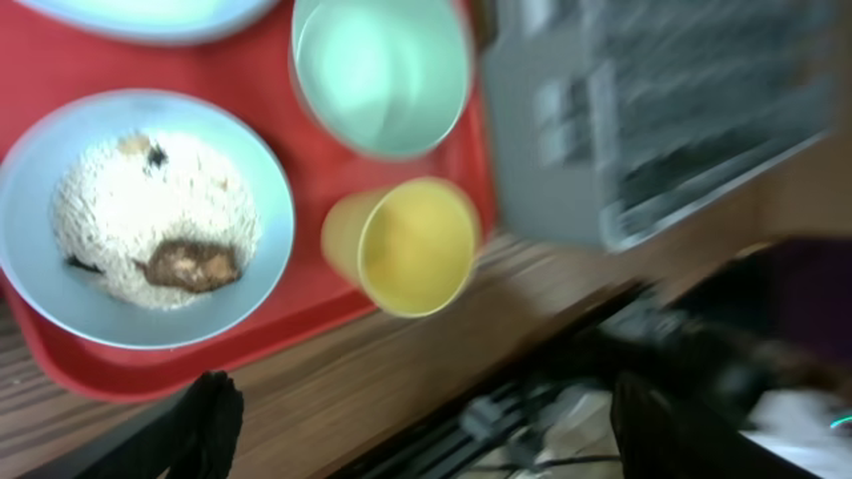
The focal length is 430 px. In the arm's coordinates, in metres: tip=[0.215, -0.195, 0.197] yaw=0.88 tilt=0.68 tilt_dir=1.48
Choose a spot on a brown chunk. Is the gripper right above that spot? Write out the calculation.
Brown chunk: pixel (193, 266)
Spot straight below the gripper: (249, 273)
Error right in the picture ≈ -0.027 m
Error up in the picture ≈ 0.005 m
Picture right, in the arm's axes = (cos(yaw), sin(yaw)) = (cos(0.88), sin(0.88)) = (0.637, 0.771)
Picture up, in the arm's axes = (-sin(yaw), cos(yaw)) = (-0.771, 0.637)
Move = error right × picture right + error up × picture up = -0.027 × (0.637, 0.771) + 0.005 × (-0.771, 0.637) = (-0.021, -0.018) m
Target = tip + move = (0.215, -0.195) + (-0.021, -0.018) = (0.194, -0.213) m
Length of the move = √((-0.021)² + (-0.018)²) = 0.028 m
Lined up (within 0.02 m)? 0.028 ≥ 0.02, so no
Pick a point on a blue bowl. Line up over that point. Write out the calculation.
Blue bowl: pixel (104, 115)
Spot straight below the gripper: (249, 273)
Error right in the picture ≈ -0.063 m
Error up in the picture ≈ 0.081 m
Picture right, in the arm's axes = (cos(yaw), sin(yaw)) = (cos(0.88), sin(0.88)) = (0.637, 0.771)
Picture up, in the arm's axes = (-sin(yaw), cos(yaw)) = (-0.771, 0.637)
Move = error right × picture right + error up × picture up = -0.063 × (0.637, 0.771) + 0.081 × (-0.771, 0.637) = (-0.103, 0.003) m
Target = tip + move = (0.215, -0.195) + (-0.103, 0.003) = (0.112, -0.192) m
Length of the move = √((-0.103)² + 0.003²) = 0.103 m
Already lined up (within 0.02 m)? 0.103 ≥ 0.02, so no
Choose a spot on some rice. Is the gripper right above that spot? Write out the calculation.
Rice: pixel (131, 204)
Spot straight below the gripper: (249, 273)
Error right in the picture ≈ -0.054 m
Error up in the picture ≈ 0.038 m
Picture right, in the arm's axes = (cos(yaw), sin(yaw)) = (cos(0.88), sin(0.88)) = (0.637, 0.771)
Picture up, in the arm's axes = (-sin(yaw), cos(yaw)) = (-0.771, 0.637)
Move = error right × picture right + error up × picture up = -0.054 × (0.637, 0.771) + 0.038 × (-0.771, 0.637) = (-0.064, -0.017) m
Target = tip + move = (0.215, -0.195) + (-0.064, -0.017) = (0.151, -0.212) m
Length of the move = √((-0.064)² + (-0.017)²) = 0.066 m
Lined up (within 0.02 m)? 0.066 ≥ 0.02, so no
